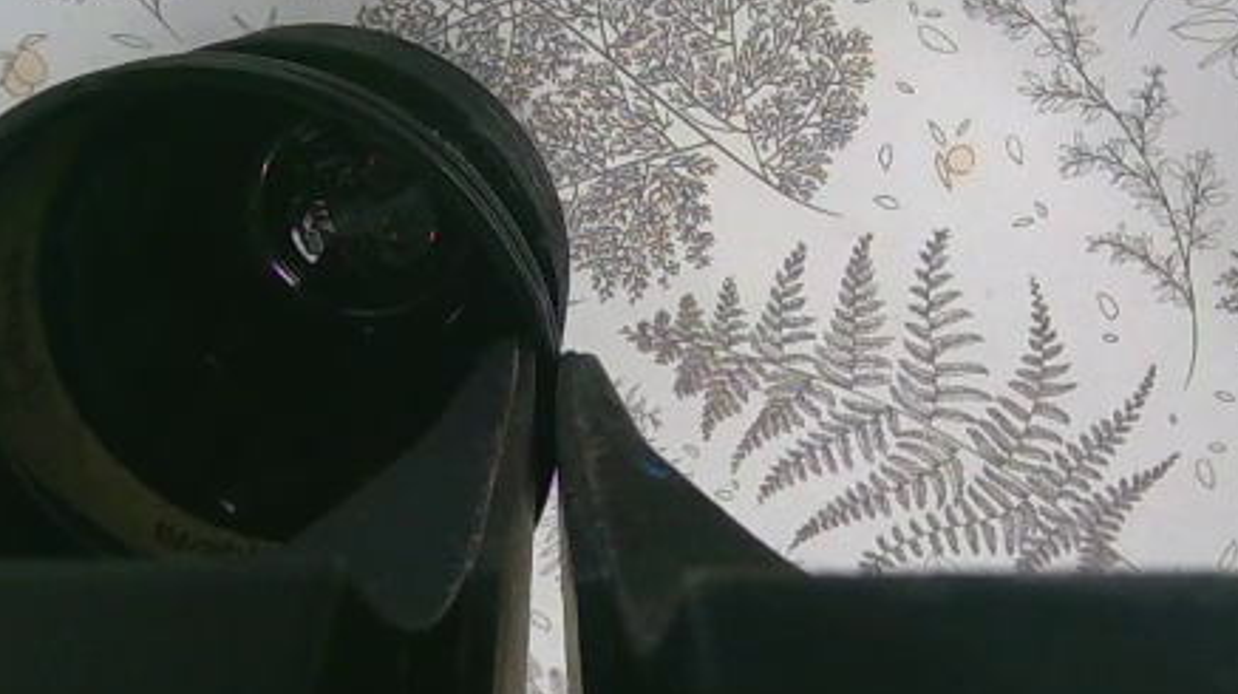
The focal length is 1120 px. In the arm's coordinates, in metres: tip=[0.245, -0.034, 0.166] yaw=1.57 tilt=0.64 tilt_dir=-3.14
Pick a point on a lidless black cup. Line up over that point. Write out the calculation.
Lidless black cup: pixel (191, 296)
Spot straight below the gripper: (545, 376)
Error right in the image ~ -0.069 m
Error up in the image ~ -0.007 m (measured in the arm's xy plane; from this camera angle, the point appears above the landing spot)
Image right, in the arm's axes = (cos(yaw), sin(yaw)) = (cos(1.57), sin(1.57)) = (0.001, 1.000)
Image up, in the arm's axes = (-sin(yaw), cos(yaw)) = (-1.000, 0.001)
Move = error right * image right + error up * image up = -0.069 * (0.001, 1.000) + (-0.007) * (-1.000, 0.001) = (0.007, -0.069) m
New position = tip + move = (0.245, -0.034) + (0.007, -0.069) = (0.252, -0.103) m
Length of the move = sqrt(0.007**2 + (-0.069)**2) = 0.069 m
Lined up to begin with (within 0.02 m)? 0.069 >= 0.02, so no
